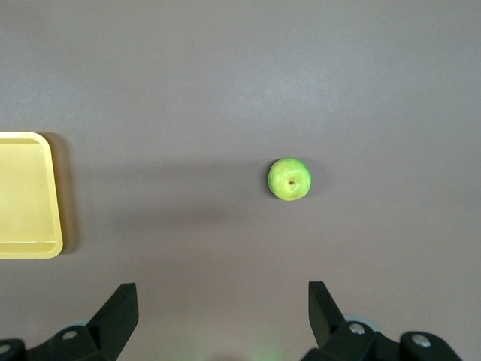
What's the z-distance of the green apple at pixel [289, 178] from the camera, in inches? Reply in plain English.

From the viewpoint of this photo, the green apple at pixel [289, 178] is 21.2 inches away.

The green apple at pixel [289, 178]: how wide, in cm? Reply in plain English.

The width across the green apple at pixel [289, 178] works out to 7.8 centimeters.

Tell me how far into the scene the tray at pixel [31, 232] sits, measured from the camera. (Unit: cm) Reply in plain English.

The distance from the camera to the tray at pixel [31, 232] is 63.3 centimeters.

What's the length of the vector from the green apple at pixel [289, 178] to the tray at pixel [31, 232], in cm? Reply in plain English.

The green apple at pixel [289, 178] and the tray at pixel [31, 232] sit about 57.2 centimeters from each other.

